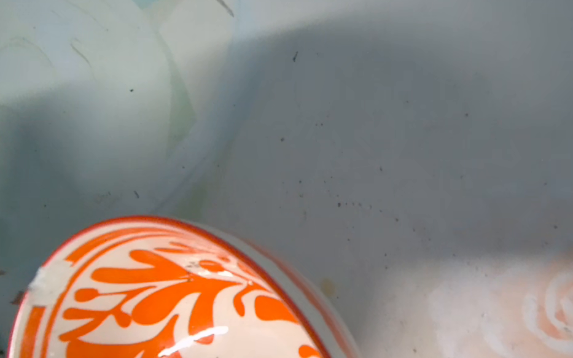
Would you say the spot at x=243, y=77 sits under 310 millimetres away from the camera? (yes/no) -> yes
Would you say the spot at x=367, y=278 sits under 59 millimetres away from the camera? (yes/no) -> no
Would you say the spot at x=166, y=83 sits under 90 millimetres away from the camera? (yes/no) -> no
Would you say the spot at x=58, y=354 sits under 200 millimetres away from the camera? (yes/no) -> yes
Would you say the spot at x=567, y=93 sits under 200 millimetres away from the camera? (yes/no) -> yes
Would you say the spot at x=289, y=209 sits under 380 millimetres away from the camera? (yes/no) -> yes
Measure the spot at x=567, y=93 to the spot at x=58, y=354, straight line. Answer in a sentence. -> It's about 167 millimetres.
